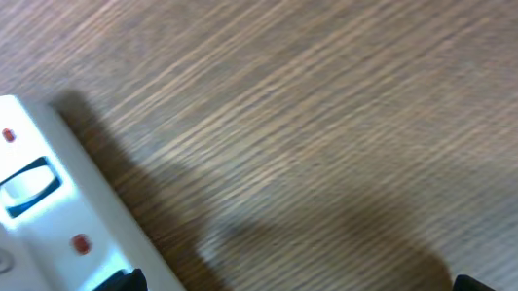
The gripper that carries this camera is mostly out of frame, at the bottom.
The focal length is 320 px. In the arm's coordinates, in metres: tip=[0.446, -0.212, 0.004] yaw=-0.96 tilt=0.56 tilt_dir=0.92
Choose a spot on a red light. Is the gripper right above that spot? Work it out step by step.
Red light: at (8, 134)
Where the gripper would land: (306, 279)
Offset right in the image ≈ -0.110 m
Offset up in the image ≈ 0.052 m
Image right, in the arm's axes = (cos(yaw), sin(yaw)) = (cos(-0.96), sin(-0.96)) = (0.574, -0.819)
Image up, in the arm's axes = (-sin(yaw), cos(yaw)) = (0.819, 0.574)
Move = offset right * image right + offset up * image up = -0.110 * (0.574, -0.819) + 0.052 * (0.819, 0.574) = (-0.021, 0.120) m
New position = tip + move = (0.446, -0.212) + (-0.021, 0.120) = (0.425, -0.092) m
Distance to move = sqrt((-0.021)^2 + 0.120^2) = 0.122 m
Lined up (within 0.02 m)? 0.122 >= 0.02, so no
